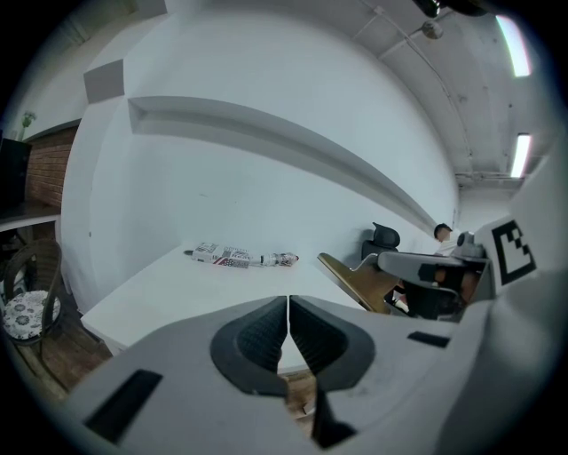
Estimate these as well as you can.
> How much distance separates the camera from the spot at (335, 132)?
62.9 centimetres.
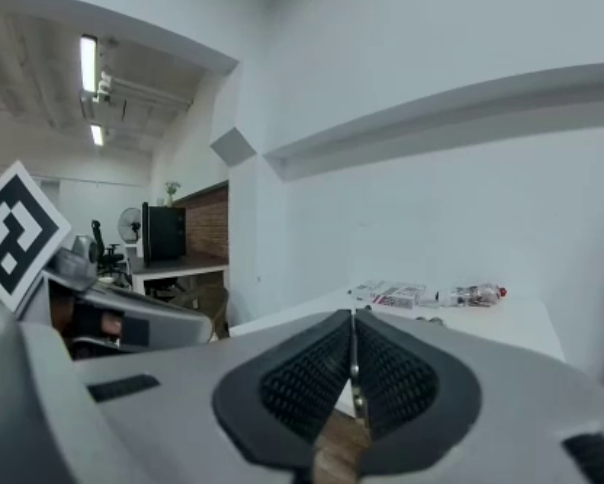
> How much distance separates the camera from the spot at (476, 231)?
61.7 centimetres.
